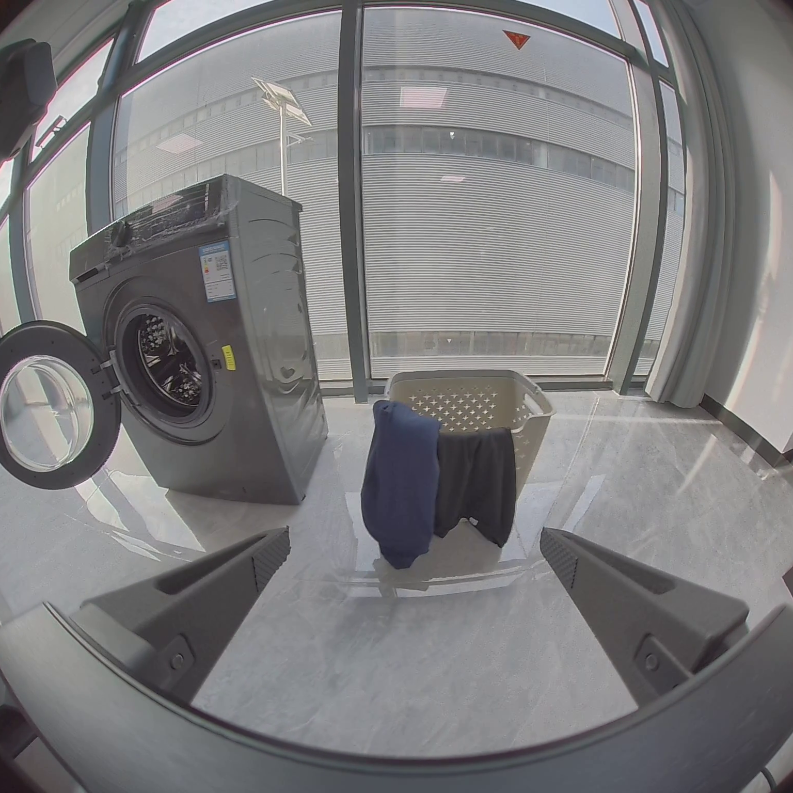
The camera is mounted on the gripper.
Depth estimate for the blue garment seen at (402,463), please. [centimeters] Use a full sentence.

The camera is separated from the blue garment seen at (402,463) by 50.8 cm.

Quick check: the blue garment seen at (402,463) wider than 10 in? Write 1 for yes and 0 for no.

0

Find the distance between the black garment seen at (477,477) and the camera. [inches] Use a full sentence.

The black garment seen at (477,477) appears at a camera distance of 21.7 in.

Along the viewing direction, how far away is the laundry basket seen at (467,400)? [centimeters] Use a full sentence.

The laundry basket seen at (467,400) has a depth from the camera of 78.1 cm.

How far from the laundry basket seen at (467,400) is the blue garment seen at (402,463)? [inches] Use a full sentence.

The distance of the blue garment seen at (402,463) from the laundry basket seen at (467,400) is about 13.8 in.

